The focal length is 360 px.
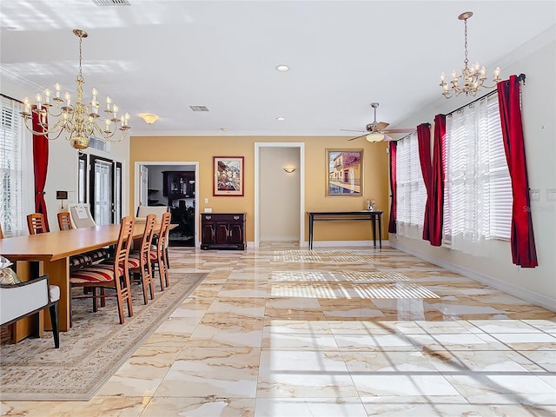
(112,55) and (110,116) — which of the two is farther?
(110,116)

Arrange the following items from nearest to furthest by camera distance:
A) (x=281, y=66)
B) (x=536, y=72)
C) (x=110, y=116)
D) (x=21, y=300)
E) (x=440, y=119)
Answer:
(x=21, y=300) < (x=536, y=72) < (x=281, y=66) < (x=440, y=119) < (x=110, y=116)

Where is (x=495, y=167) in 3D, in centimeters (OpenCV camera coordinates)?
(265, -50, 435)

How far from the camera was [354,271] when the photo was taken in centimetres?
559

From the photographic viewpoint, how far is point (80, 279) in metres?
3.12

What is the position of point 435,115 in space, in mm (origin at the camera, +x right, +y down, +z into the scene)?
(2627, -1541, 5945)

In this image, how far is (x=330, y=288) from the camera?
176 inches

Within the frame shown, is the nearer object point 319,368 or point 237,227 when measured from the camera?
point 319,368

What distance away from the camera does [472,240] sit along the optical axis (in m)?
4.82

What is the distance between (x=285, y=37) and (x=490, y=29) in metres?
2.05

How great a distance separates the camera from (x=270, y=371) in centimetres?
227

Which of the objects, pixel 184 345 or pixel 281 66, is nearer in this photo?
pixel 184 345

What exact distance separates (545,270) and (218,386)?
11.4ft

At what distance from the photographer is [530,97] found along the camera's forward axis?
3834mm

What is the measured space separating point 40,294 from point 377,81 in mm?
4695

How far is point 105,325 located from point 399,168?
6440mm

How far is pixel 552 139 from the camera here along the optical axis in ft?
11.6

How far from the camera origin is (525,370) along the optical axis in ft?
7.45

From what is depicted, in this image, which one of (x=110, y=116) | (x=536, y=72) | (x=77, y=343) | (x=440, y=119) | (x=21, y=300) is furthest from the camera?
(x=110, y=116)

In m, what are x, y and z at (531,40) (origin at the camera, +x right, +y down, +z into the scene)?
(2.67, -1.77, 3.77)

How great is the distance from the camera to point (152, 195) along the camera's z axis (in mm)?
9422

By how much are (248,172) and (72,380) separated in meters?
6.74

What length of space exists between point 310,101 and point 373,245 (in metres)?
4.07
